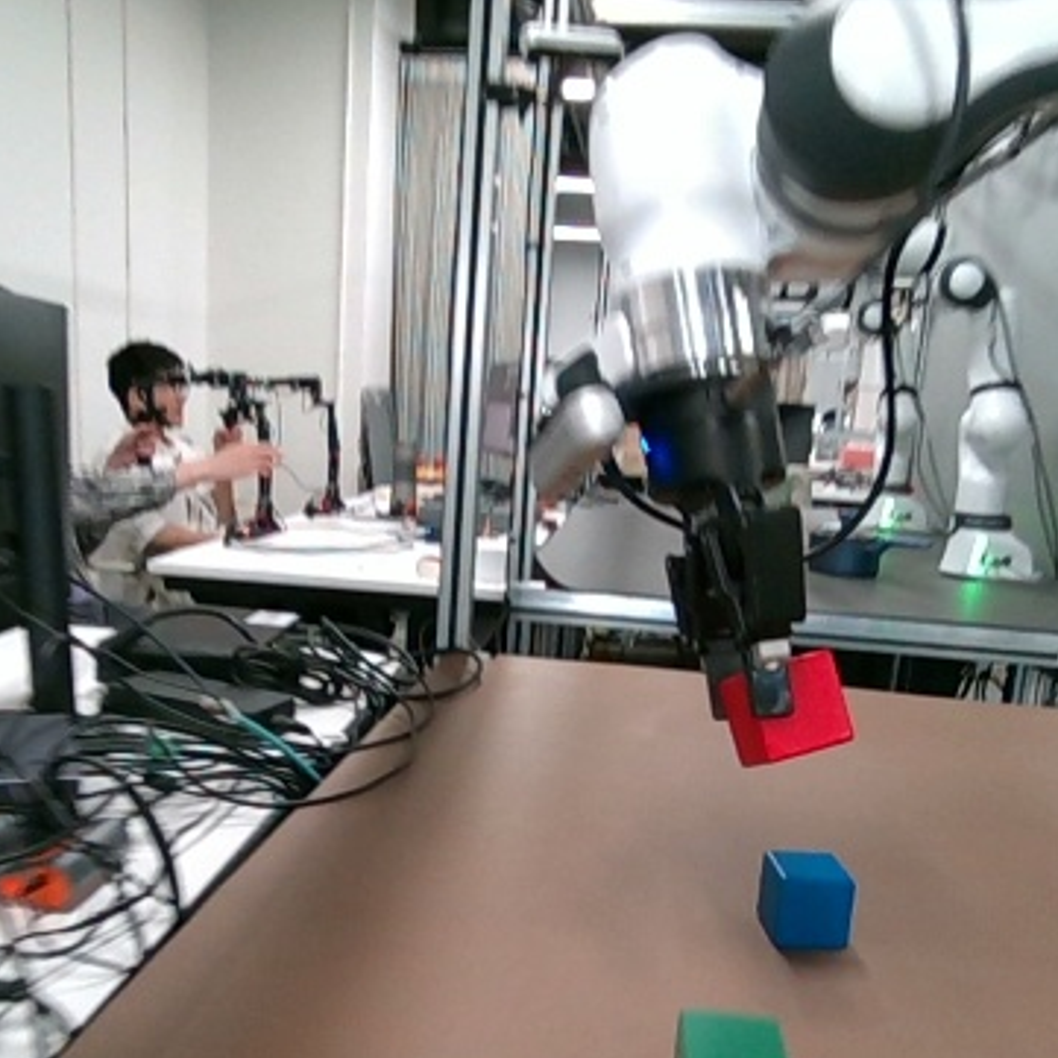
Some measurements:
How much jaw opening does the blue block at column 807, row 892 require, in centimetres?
6.1 centimetres
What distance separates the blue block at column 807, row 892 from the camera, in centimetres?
74.0 centimetres
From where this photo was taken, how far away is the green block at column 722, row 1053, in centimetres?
53.6 centimetres
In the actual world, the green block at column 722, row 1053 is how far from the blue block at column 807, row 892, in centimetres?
22.9 centimetres
